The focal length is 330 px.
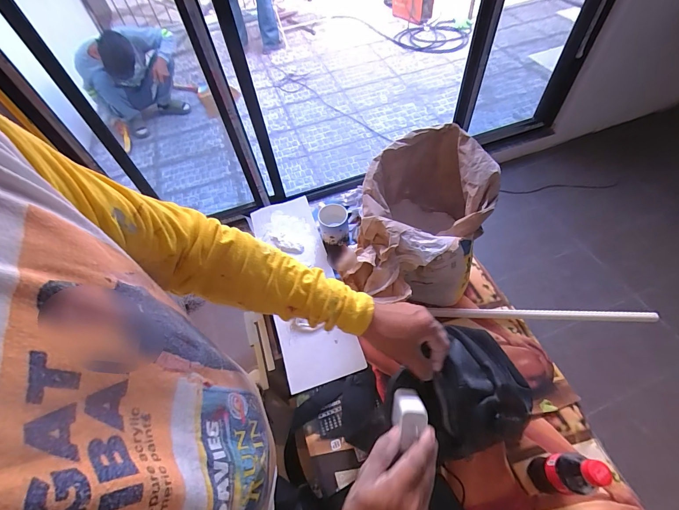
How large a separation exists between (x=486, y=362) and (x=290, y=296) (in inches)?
13.49

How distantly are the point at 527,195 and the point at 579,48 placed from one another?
0.828 metres

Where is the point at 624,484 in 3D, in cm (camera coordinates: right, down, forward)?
(52.3, 42.1, 60.1)

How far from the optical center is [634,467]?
4.246ft

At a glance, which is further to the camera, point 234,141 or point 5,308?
point 234,141

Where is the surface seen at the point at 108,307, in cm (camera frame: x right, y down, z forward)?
(-15.4, 3.5, 21.8)

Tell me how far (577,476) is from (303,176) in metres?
1.916

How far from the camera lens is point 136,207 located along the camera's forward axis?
0.298 metres

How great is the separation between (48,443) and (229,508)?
0.572 feet

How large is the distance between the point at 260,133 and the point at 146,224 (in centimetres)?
135.6

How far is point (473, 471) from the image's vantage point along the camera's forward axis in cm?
63.6

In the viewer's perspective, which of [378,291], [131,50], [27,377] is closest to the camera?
[27,377]

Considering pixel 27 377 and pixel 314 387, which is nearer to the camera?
pixel 27 377

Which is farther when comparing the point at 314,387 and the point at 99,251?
the point at 314,387

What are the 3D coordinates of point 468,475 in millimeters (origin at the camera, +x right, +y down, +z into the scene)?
(248, 425, 632)

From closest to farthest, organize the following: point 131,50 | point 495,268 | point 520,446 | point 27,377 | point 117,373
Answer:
point 27,377, point 117,373, point 520,446, point 495,268, point 131,50

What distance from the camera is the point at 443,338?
1.426ft

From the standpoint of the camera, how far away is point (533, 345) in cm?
76.5

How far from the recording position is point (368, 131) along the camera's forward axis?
93.03 inches

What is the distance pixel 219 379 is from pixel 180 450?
87mm

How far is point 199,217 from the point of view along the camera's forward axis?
381mm

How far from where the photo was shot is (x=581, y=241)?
74.17 inches

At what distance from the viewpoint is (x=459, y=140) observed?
2.249ft
